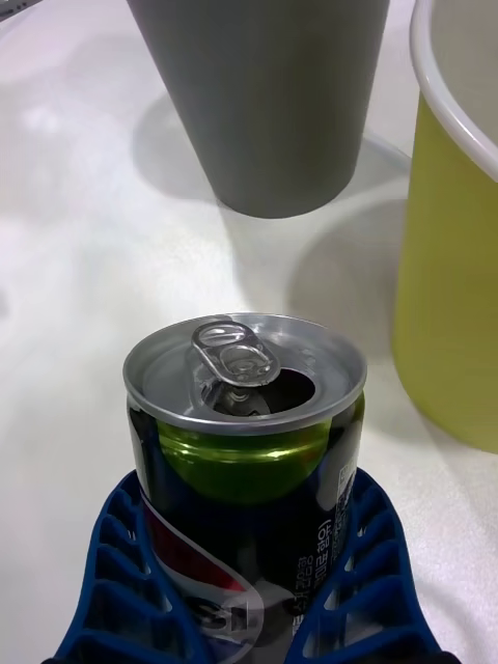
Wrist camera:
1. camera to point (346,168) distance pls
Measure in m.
0.368 m
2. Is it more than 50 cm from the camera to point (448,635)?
nope
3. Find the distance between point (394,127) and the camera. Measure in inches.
16.8 in
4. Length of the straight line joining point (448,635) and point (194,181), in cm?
43.4 cm
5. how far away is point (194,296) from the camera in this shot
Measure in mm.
371 mm
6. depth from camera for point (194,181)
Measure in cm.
43.9 cm
